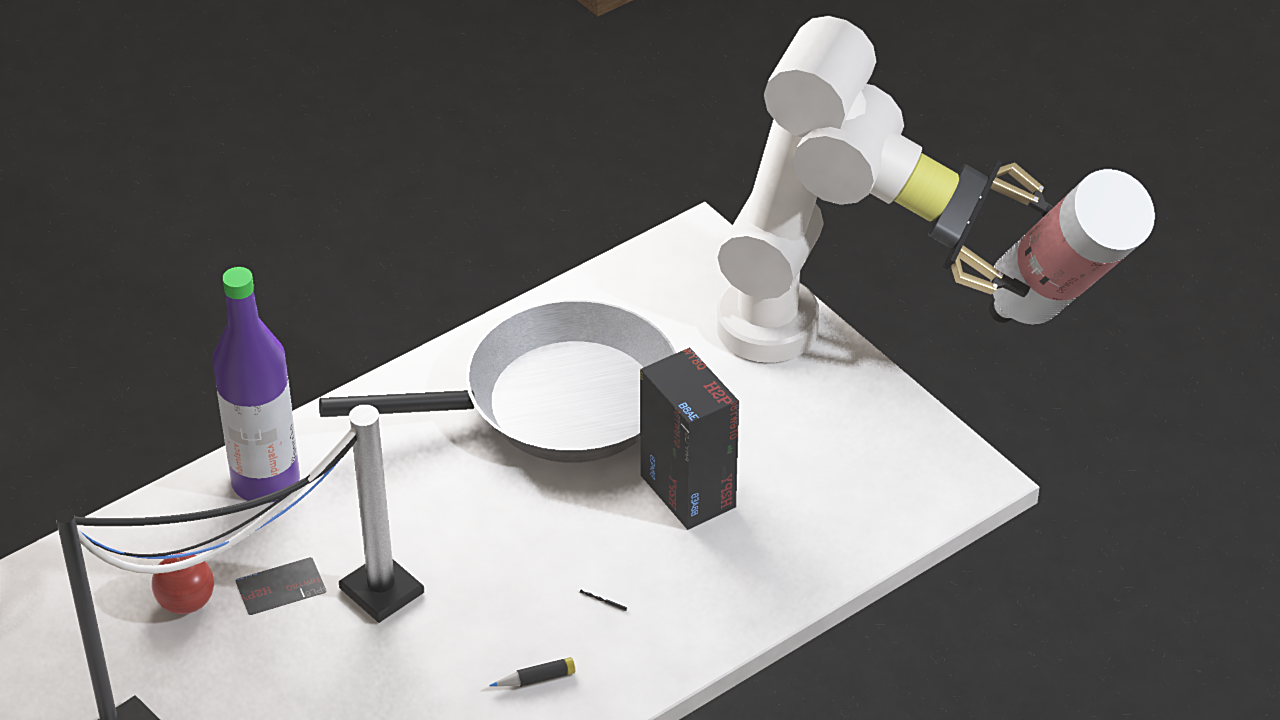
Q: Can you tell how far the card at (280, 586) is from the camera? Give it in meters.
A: 2.99 metres.
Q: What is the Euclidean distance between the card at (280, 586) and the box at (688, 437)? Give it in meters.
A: 0.46 metres.
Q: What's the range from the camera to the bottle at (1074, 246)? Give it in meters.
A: 2.90 metres.
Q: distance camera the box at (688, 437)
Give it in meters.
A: 2.95 metres.
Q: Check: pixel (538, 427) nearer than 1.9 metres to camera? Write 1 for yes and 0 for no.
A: 0
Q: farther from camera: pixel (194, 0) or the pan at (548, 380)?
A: Pixel (194, 0).
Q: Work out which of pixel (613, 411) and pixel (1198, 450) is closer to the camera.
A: Pixel (613, 411).
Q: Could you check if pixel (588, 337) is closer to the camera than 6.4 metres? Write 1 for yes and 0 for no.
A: 1
